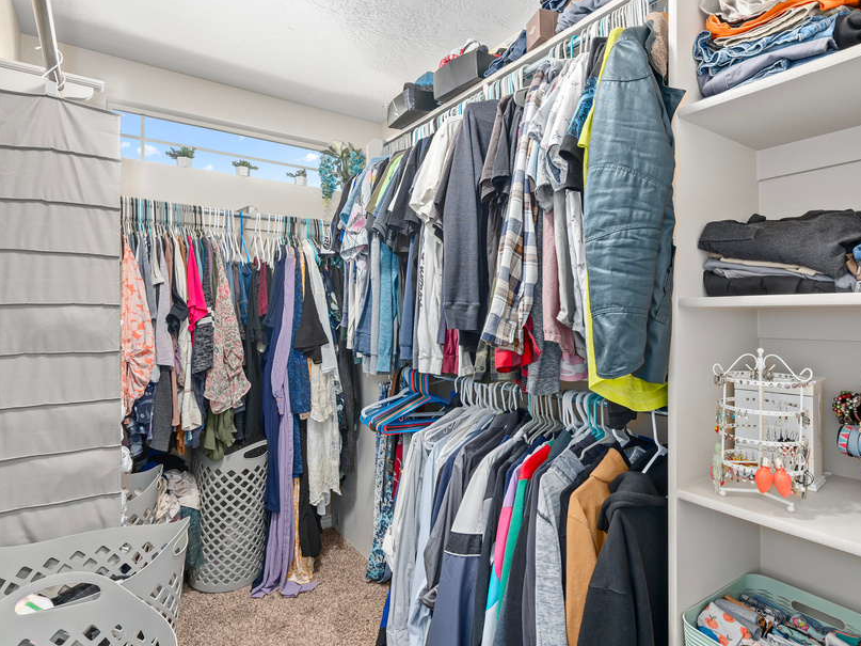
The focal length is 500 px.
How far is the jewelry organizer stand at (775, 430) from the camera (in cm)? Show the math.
Edges: (768, 354), (768, 497)
Physical span ≈ 29.8 cm
Apparent span = 497 − 354 = 143 px
Depth = focal length × physical span ÷ apparent span = 500 × 29.8 ÷ 143 = 104.2 cm
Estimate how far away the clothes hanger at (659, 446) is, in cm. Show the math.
Edges: (654, 410), (645, 473)
Physical span ≈ 15.6 cm
Apparent span = √((654 − 645)² + (473 − 410)²) = 64 px
Depth = focal length × physical span ÷ apparent span = 500 × 15.6 ÷ 64 = 121.9 cm
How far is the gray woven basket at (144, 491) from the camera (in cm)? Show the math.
Edges: (141, 471), (141, 525)
Physical span ≈ 22.8 cm
Apparent span = 525 − 471 = 54 px
Depth = focal length × physical span ÷ apparent span = 500 × 22.8 ÷ 54 = 211.1 cm
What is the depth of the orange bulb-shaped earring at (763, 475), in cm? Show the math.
Edges: (769, 461), (756, 487)
Physical span ≈ 5.6 cm
Apparent span = √((769 − 756)² + (487 − 461)²) = 29 px
Depth = focal length × physical span ÷ apparent span = 500 × 5.6 ÷ 29 = 96.6 cm
